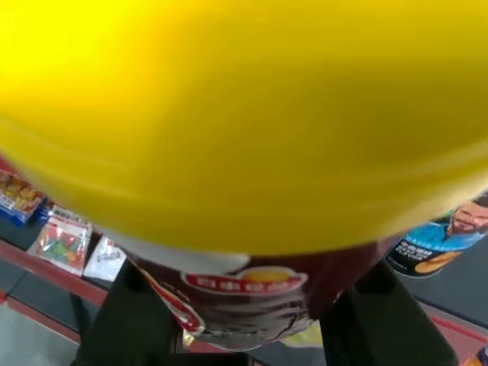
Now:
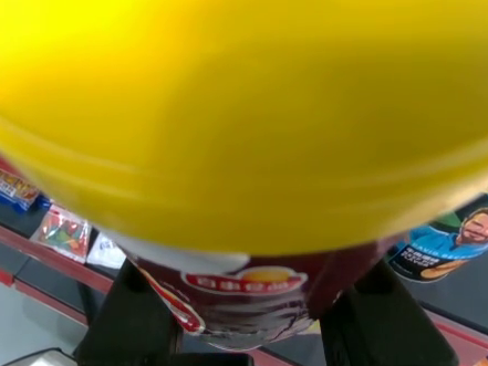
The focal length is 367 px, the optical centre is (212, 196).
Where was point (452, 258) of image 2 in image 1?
[443, 250]
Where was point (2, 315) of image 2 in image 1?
out of view
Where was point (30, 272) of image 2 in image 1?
[23, 289]
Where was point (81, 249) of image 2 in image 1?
[78, 262]
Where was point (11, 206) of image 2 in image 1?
[9, 219]
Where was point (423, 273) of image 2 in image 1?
[417, 268]
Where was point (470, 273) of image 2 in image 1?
[462, 270]
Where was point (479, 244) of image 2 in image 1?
[469, 234]
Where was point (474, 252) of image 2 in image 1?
[464, 243]
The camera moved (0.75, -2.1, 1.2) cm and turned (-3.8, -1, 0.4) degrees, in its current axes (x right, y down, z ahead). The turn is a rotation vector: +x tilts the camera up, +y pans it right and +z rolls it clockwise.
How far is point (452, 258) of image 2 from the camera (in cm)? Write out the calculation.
Same point in image 1: (443, 250)
Lens distortion: small
With the camera's turn undone = (443, 250) rotated by (3.8, 1, -0.4) degrees = (451, 224)
Parallax in y = 224 - 258 = -34 px
Pixels from centre = 224 - 196 = 28 px
Depth = (focal length * move down - pixels from centre * move ahead) / parallax = (367 * (-2.1) - 28 * 1.2) / (-34) = (-770.7 - 33.6) / (-34) = -804.3 / (-34) = 23.7 cm
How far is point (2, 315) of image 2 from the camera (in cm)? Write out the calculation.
Same point in image 1: out of view, so can't triangulate
Depth: about 111.3 cm
